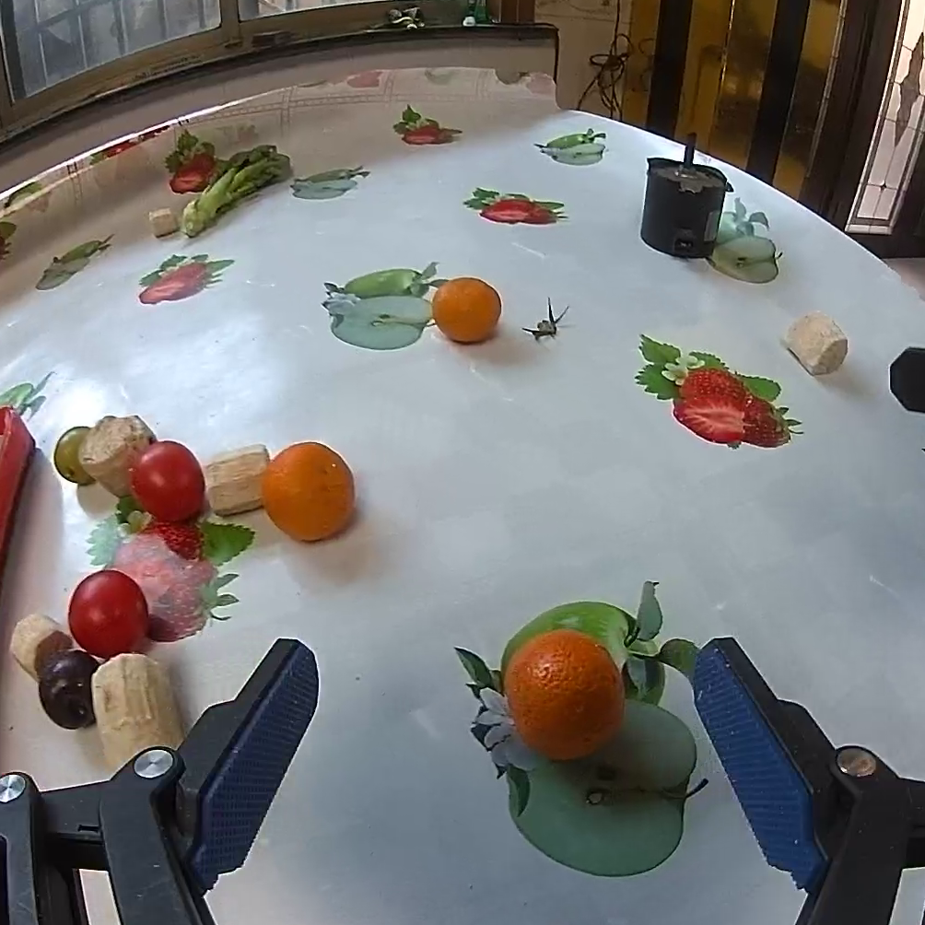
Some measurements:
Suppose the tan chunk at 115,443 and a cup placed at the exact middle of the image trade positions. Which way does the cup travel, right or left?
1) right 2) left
2
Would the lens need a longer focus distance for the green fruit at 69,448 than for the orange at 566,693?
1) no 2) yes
2
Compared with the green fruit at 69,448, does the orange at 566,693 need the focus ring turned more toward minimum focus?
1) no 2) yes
2
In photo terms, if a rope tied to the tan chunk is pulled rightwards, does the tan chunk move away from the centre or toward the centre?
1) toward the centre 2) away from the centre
1
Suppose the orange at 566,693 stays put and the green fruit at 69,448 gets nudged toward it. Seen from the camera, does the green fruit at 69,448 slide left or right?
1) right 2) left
1
